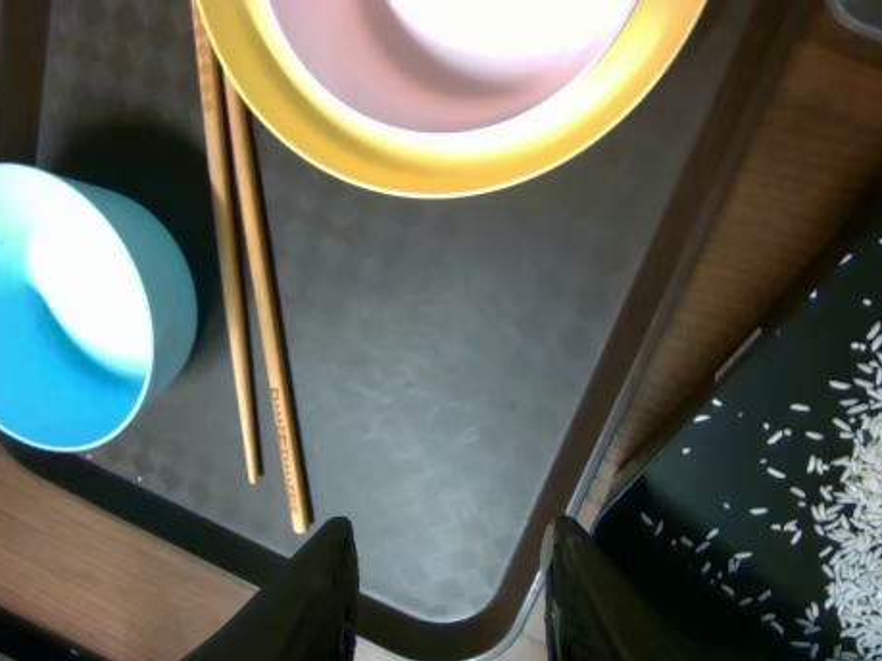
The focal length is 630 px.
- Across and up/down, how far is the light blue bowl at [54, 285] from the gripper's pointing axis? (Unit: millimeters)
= left: 192; down: 29
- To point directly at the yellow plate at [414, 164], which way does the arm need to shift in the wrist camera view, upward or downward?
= up
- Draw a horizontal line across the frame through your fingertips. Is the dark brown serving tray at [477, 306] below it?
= no
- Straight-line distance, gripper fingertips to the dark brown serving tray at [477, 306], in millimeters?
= 164
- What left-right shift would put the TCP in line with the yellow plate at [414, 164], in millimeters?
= left: 12
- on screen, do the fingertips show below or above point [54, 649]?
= above
